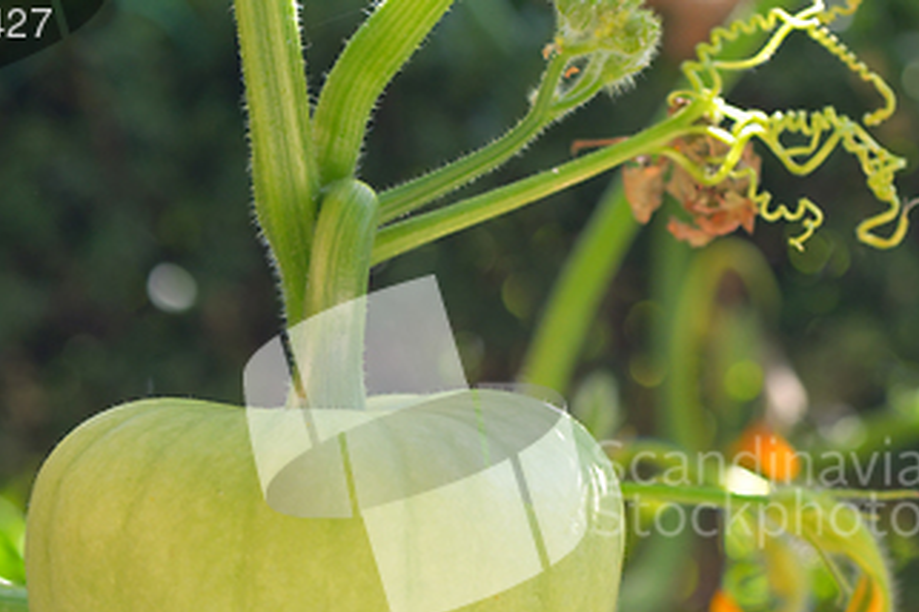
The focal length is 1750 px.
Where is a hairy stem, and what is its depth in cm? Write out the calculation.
Position in the image: (528, 190)
Opposite edges: (376, 250), (702, 112)
Apparent size = √((702 − 376)² + (250 − 112)²) = 354 px
Physical size ≈ 9.9 cm
Depth = focal length × physical size / apparent size = 1750 × 9.9 / 354 = 48.9 cm
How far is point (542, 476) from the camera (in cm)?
47.6
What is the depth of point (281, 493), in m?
0.45
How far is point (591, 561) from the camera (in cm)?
48.2
